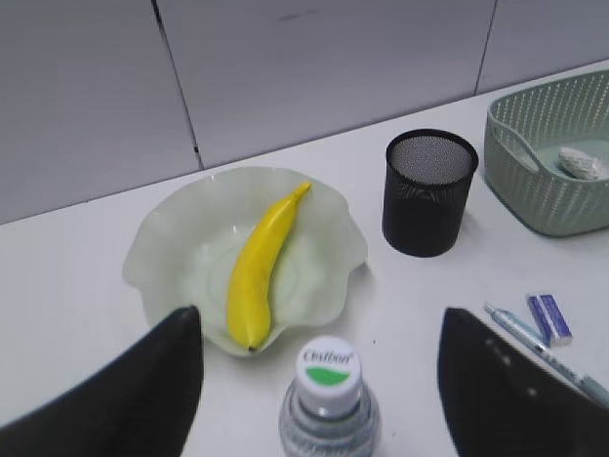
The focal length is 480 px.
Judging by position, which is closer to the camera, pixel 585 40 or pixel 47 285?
pixel 47 285

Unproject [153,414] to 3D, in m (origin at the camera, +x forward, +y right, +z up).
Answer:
(0.091, -0.028, -0.034)

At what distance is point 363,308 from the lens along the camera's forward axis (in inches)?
17.42

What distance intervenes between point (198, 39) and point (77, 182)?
0.699 ft

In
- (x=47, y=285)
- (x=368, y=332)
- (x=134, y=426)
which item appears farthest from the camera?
(x=47, y=285)

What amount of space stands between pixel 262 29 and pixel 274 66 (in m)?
0.047

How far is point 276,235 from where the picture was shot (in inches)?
18.03

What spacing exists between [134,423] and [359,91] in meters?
0.582

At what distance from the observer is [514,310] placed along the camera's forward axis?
0.433m

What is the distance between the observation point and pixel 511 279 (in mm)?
453

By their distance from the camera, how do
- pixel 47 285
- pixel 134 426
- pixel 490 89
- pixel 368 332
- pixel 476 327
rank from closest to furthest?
pixel 134 426, pixel 476 327, pixel 368 332, pixel 47 285, pixel 490 89

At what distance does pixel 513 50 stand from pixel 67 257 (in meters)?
0.627

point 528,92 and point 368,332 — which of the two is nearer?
point 368,332

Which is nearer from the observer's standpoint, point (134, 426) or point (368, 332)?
point (134, 426)

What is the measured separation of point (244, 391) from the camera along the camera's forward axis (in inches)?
15.72

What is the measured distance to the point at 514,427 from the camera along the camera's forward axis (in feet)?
0.262

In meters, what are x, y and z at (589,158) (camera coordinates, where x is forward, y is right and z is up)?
(0.525, 0.312, 0.076)

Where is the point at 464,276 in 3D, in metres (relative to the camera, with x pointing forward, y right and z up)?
(0.459, 0.152, -0.046)

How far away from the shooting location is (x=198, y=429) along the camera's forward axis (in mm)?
382

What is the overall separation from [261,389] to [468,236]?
0.254 m

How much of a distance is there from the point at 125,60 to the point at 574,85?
0.488m

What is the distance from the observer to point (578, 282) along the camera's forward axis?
0.447m

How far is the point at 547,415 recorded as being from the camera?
7.4cm
